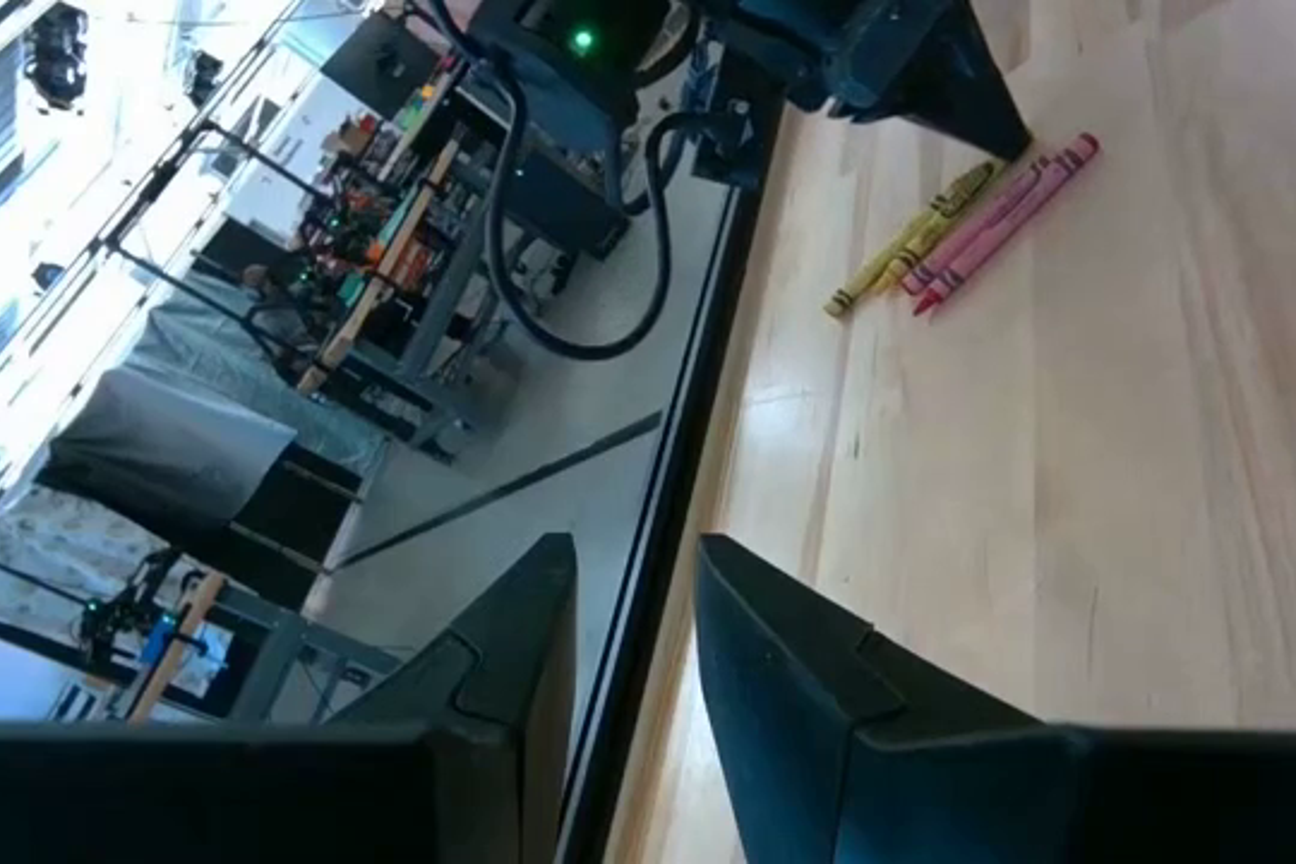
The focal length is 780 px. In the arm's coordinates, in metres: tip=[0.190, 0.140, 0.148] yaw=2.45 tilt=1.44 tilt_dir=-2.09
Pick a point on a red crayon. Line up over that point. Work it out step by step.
Red crayon: pixel (1081, 152)
Where the gripper would land: below the image
Offset right in the image ≈ 0.118 m
Offset up in the image ≈ 0.238 m
Image right, in the arm's axes = (cos(yaw), sin(yaw)) = (cos(2.45), sin(2.45)) = (-0.770, 0.638)
Image up, in the arm's axes = (-sin(yaw), cos(yaw)) = (-0.638, -0.770)
Move = offset right * image right + offset up * image up = 0.118 * (-0.770, 0.638) + 0.238 * (-0.638, -0.770) = (-0.243, -0.108) m
Goal = tip + move = (0.190, 0.140) + (-0.243, -0.108) = (-0.053, 0.032) m
Distance to move = sqrt((-0.243)^2 + (-0.108)^2) = 0.266 m
Lined up to begin with (within 0.02 m)? 0.266 >= 0.02, so no
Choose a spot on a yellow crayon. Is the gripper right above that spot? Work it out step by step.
Yellow crayon: pixel (954, 202)
Where the gripper would land: below the image
Offset right in the image ≈ 0.077 m
Offset up in the image ≈ 0.275 m
Image right, in the arm's axes = (cos(yaw), sin(yaw)) = (cos(2.45), sin(2.45)) = (-0.770, 0.638)
Image up, in the arm's axes = (-sin(yaw), cos(yaw)) = (-0.638, -0.770)
Move = offset right * image right + offset up * image up = 0.077 * (-0.770, 0.638) + 0.275 * (-0.638, -0.770) = (-0.235, -0.163) m
Goal = tip + move = (0.190, 0.140) + (-0.235, -0.163) = (-0.045, -0.023) m
Distance to move = sqrt((-0.235)^2 + (-0.163)^2) = 0.286 m
Lined up (within 0.02 m)? 0.286 >= 0.02, so no
